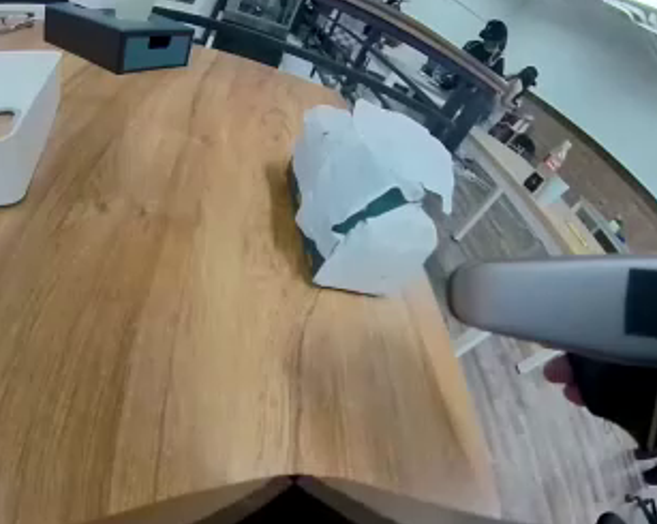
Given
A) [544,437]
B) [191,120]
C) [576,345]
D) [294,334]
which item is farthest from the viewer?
[544,437]

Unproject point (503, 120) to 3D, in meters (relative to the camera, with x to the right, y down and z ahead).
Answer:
(2.402, -1.996, 4.184)

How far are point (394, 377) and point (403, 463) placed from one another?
0.068 meters

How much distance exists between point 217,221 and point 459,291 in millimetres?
218

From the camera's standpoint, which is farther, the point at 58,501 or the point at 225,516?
the point at 58,501

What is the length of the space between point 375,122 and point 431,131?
1154mm

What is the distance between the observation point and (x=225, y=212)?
286 millimetres

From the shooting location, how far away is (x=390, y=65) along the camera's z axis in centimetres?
186.5

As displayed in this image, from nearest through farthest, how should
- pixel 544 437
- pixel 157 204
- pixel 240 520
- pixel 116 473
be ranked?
pixel 240 520 < pixel 116 473 < pixel 157 204 < pixel 544 437

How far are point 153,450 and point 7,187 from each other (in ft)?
0.719

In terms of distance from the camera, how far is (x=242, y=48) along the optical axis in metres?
4.083

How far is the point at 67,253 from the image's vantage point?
0.186 metres

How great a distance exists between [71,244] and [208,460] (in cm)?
17.8

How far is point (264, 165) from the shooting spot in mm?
373

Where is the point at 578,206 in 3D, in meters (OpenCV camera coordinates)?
(3.021, -0.772, 3.505)

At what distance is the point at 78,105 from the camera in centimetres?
31.1

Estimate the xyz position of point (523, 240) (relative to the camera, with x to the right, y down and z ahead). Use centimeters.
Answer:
(220.4, -30.0, 347.3)

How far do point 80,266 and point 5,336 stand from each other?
6.8cm

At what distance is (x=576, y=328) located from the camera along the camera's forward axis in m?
0.088

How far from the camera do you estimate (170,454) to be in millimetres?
135

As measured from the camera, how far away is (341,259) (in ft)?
0.816

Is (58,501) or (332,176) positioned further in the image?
(332,176)
